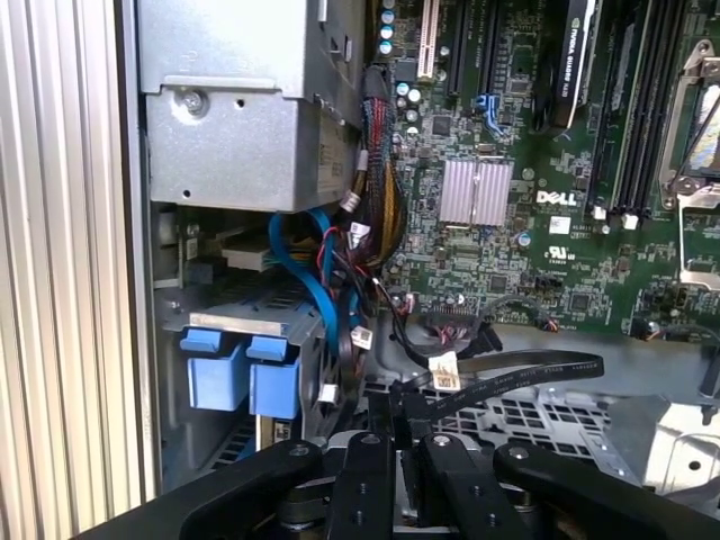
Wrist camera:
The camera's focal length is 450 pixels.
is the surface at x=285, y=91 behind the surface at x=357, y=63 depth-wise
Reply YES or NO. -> NO.
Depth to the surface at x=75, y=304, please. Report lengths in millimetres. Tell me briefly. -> The surface at x=75, y=304 sits 391 mm from the camera.
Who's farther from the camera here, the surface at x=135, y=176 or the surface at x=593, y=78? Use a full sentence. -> From the camera's viewpoint, the farther of the surface at x=135, y=176 and the surface at x=593, y=78 is the surface at x=593, y=78.
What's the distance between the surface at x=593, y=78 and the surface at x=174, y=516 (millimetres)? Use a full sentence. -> distance from the surface at x=593, y=78 to the surface at x=174, y=516 is roughly 311 mm
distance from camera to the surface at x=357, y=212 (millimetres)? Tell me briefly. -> The surface at x=357, y=212 is at a depth of 314 mm.
